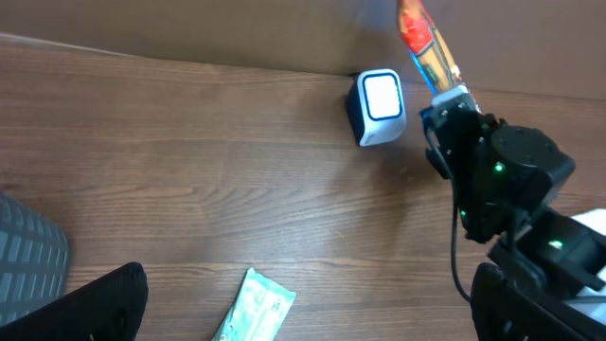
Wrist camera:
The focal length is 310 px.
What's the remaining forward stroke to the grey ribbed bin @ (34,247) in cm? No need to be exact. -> 20 centimeters.
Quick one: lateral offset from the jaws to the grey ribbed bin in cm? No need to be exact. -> 30 centimeters to the left.
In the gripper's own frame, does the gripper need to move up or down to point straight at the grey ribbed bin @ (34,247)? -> Down.
